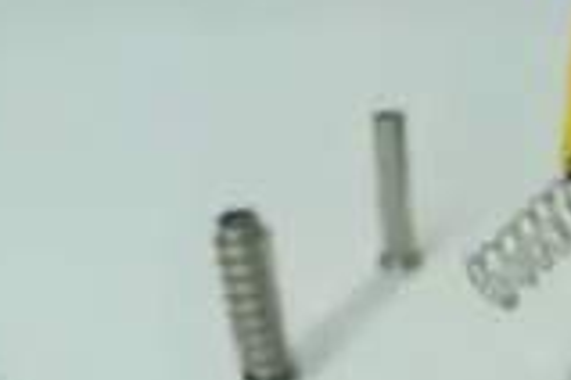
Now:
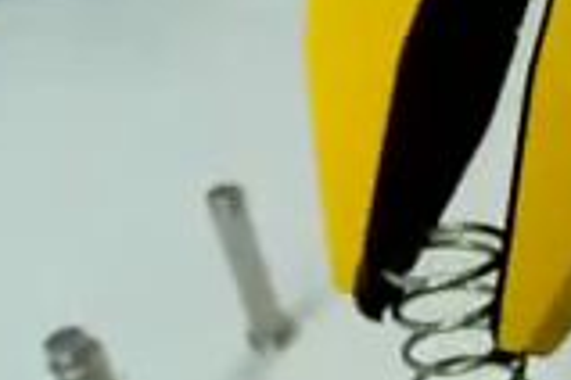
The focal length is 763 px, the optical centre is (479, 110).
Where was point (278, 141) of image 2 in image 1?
[424, 92]
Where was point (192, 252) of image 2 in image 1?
[323, 179]
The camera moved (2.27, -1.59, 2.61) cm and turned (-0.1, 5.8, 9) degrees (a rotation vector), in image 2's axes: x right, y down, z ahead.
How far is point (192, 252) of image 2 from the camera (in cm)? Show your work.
In image 1: (323, 179)
Lens distortion: too large to triangulate
Depth by eye ≈ 29.7 cm
